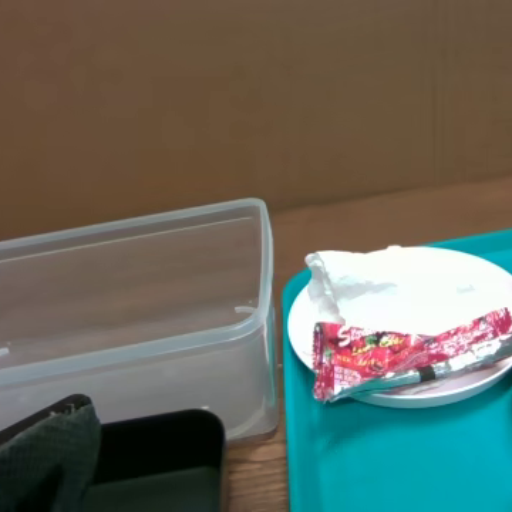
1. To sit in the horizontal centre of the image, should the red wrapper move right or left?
left
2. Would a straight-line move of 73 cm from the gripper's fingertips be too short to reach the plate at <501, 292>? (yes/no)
No
